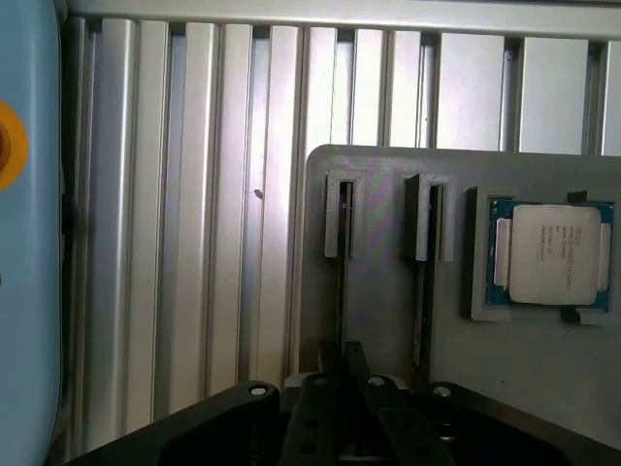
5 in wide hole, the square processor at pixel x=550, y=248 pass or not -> yes
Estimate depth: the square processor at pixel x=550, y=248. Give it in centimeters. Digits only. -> 16.0
